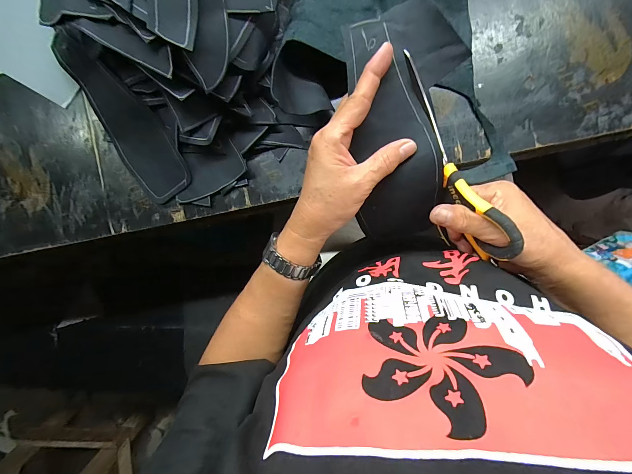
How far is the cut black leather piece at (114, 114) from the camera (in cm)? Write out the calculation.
Endpoints: (67, 25), (176, 194)
Actual size ≈ 22.3 cm
Size in the image = √((176 - 67)² + (194 - 25)²) = 201 px
Focal length ≈ 280 px
Distance from the camera = focal length · actual size / size in the image = 280 · 22.3 / 201 = 31.1 cm
